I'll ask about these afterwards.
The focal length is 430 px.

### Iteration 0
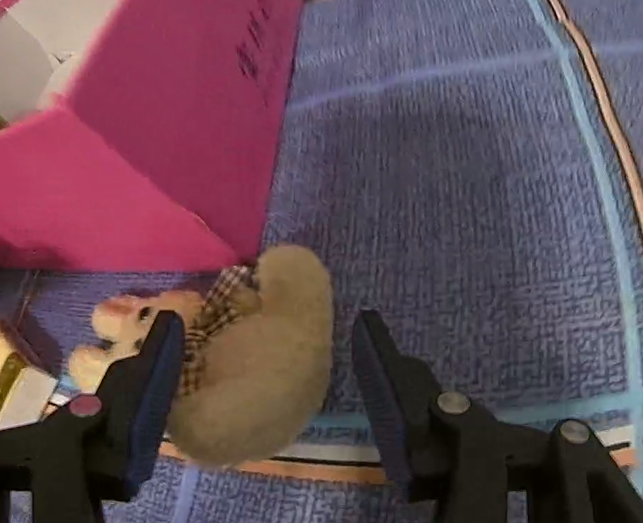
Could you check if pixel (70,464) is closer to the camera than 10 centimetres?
yes
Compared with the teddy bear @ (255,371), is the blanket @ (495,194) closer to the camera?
no

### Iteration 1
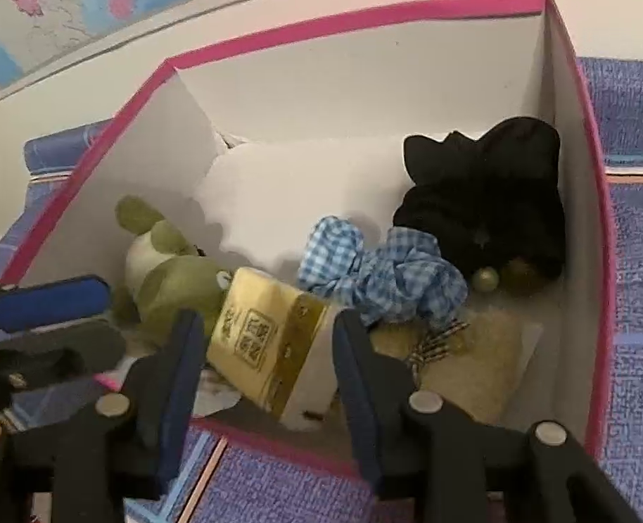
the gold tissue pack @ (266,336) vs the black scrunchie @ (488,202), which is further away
the black scrunchie
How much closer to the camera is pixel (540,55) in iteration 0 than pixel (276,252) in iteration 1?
11.7 centimetres

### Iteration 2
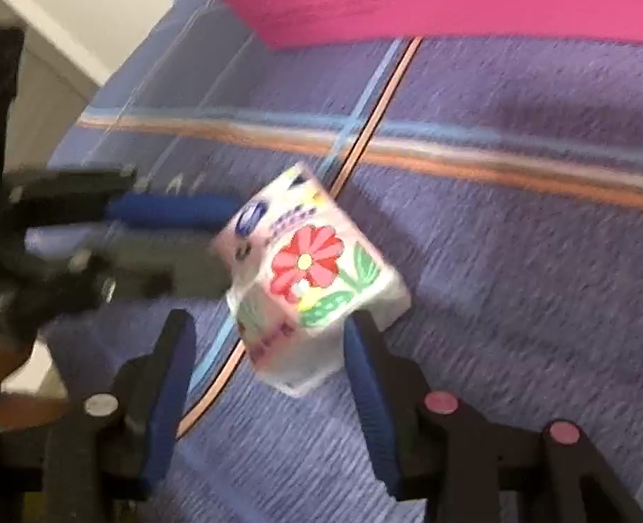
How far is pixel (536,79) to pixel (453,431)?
approx. 15.1 centimetres
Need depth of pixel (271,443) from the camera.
approx. 14.9 centimetres
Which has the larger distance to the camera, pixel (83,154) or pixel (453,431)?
pixel (83,154)
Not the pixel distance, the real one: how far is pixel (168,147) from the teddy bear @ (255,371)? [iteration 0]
approx. 7.4 centimetres
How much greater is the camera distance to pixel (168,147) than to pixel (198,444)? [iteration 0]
approx. 2.5 centimetres
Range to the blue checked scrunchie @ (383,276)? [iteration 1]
approx. 18.6 centimetres
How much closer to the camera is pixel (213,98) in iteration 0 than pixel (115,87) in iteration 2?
31.7 centimetres
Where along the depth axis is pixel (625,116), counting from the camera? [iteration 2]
approx. 12.9 centimetres
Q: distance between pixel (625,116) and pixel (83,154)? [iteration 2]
approx. 47.3 centimetres
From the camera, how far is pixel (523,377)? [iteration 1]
approx. 18.2 centimetres
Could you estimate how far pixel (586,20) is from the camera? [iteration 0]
approx. 16.9 centimetres
